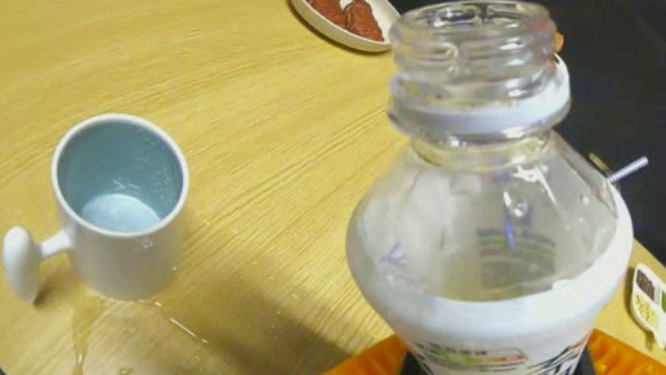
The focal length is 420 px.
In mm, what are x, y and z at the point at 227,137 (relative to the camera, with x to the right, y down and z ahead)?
(-109, -53, 415)

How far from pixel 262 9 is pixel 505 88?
60.4cm

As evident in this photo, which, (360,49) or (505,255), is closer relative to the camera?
(505,255)

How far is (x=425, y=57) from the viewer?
6.7cm

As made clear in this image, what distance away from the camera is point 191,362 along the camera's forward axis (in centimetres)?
26.8

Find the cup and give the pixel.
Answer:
[117, 204]

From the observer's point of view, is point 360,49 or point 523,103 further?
point 360,49

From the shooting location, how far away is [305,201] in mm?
407

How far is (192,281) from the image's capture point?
0.311m

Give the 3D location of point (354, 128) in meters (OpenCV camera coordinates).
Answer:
(0.025, -0.080, 0.503)

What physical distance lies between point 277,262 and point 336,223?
80mm

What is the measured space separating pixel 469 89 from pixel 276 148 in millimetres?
378

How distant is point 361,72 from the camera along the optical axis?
58.9 cm

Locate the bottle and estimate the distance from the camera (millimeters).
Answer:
(491, 219), 74 millimeters

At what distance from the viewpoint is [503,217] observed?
0.240 ft

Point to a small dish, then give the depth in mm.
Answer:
[343,9], 646 mm

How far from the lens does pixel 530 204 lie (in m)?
0.072

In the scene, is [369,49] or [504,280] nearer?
[504,280]

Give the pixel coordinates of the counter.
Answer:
(208, 52)

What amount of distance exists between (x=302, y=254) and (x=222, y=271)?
0.075 m

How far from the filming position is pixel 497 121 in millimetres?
65
